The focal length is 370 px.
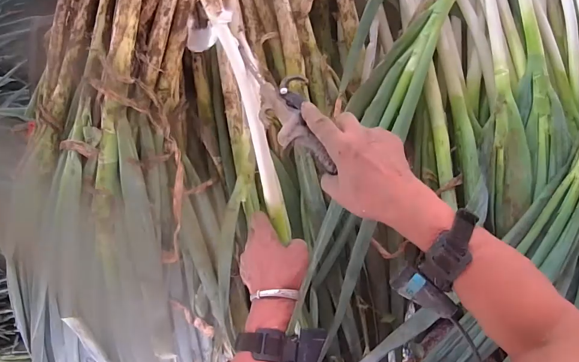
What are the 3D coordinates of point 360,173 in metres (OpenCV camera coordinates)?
(0.065, -0.007, 0.337)

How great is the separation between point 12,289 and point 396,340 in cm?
57.9

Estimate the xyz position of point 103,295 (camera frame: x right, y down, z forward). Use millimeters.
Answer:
(-258, 156, 449)

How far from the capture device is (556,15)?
48.0 cm

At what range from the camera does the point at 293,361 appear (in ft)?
1.23

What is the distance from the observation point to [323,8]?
0.56 meters

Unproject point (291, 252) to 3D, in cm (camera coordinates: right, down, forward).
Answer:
(0.3, 8.4, 43.0)

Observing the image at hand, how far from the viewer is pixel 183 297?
543 mm

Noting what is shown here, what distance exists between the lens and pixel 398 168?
34.0 centimetres

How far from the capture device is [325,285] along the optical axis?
0.54 meters

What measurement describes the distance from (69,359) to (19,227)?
9.06 inches

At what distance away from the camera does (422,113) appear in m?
0.53

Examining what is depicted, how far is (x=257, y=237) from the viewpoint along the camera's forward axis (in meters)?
0.44

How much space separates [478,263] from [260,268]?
24.4 centimetres

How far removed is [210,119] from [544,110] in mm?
494

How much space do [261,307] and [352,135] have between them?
8.21 inches

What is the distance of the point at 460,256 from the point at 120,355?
478 millimetres

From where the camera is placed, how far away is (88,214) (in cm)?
43.5
